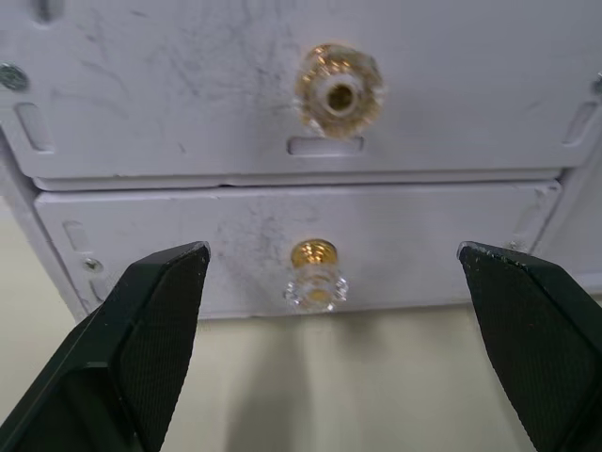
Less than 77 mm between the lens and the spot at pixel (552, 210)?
no
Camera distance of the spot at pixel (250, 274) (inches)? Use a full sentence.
Looking through the camera, the spot at pixel (250, 274) is about 4.9 in away.
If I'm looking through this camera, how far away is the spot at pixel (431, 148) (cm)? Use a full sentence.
The camera is separated from the spot at pixel (431, 148) by 9.7 cm.
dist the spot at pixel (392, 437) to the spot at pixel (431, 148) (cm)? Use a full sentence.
Taking depth into account, the spot at pixel (392, 437) and the spot at pixel (431, 148) are 8.4 cm apart.
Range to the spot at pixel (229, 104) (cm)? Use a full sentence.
In camera coordinates, the spot at pixel (229, 104) has a depth of 8.9 cm.
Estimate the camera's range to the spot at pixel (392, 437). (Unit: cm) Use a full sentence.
The estimated depth of the spot at pixel (392, 437) from the camera is 10.8 cm.
